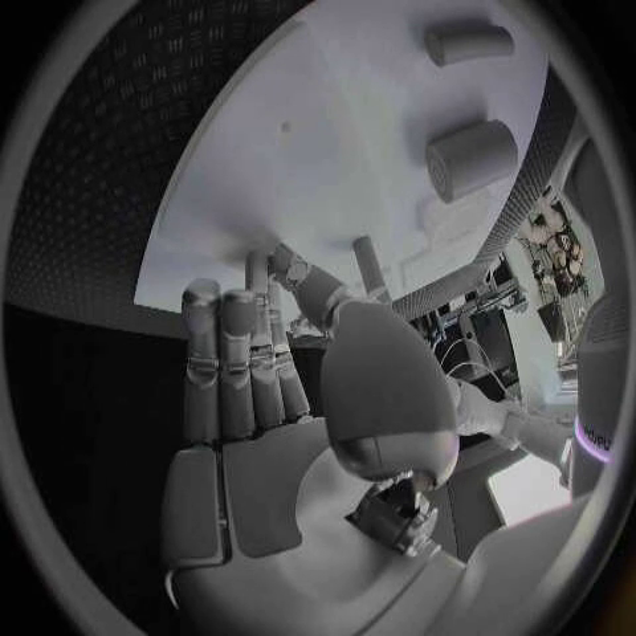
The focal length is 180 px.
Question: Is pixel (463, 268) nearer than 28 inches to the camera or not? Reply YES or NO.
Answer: YES

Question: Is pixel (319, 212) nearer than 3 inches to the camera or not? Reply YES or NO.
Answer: NO

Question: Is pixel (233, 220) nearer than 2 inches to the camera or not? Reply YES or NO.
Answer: NO

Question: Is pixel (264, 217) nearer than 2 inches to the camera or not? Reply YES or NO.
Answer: NO

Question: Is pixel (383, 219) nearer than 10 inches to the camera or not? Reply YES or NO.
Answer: YES

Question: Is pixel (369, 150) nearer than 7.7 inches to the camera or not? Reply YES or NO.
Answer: YES

